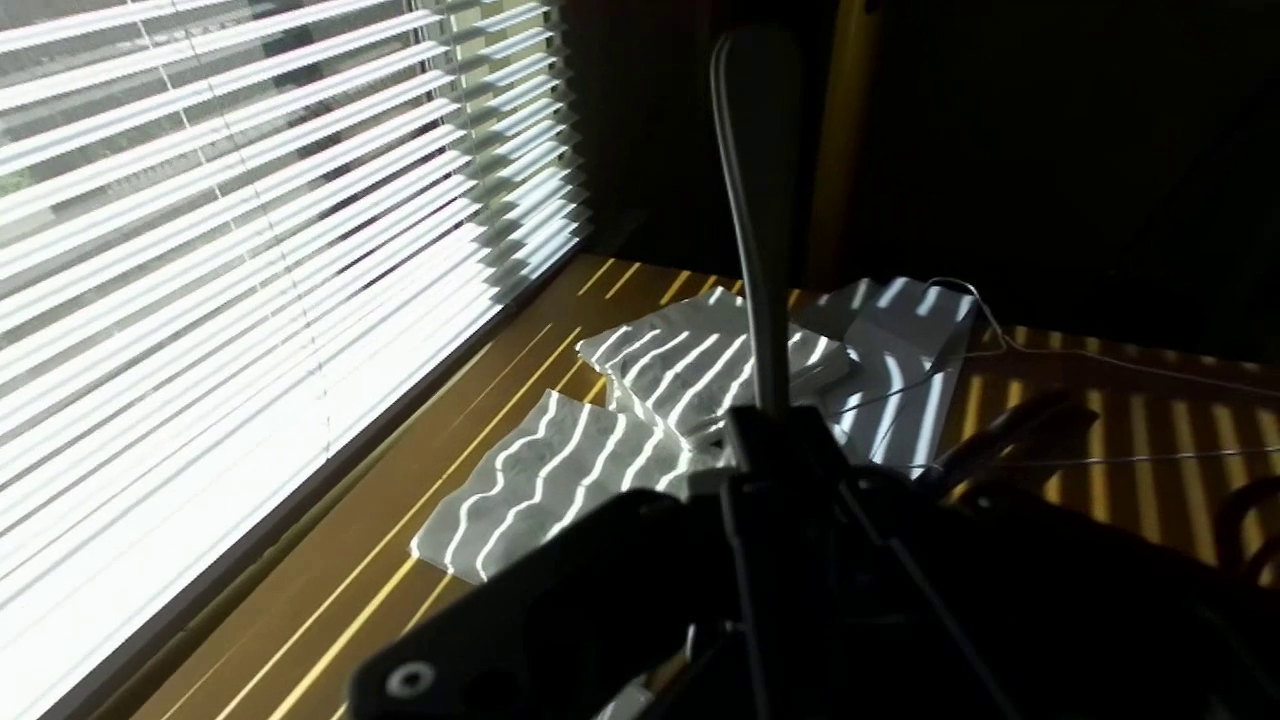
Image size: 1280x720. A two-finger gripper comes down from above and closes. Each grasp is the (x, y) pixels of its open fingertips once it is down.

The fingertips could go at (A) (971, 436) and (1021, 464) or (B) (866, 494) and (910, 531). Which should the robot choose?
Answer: A

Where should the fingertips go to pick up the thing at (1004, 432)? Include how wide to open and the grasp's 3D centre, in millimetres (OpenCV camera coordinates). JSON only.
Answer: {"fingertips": [[966, 421], [1040, 470]], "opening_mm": 62, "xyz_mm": [256, 58, 525]}

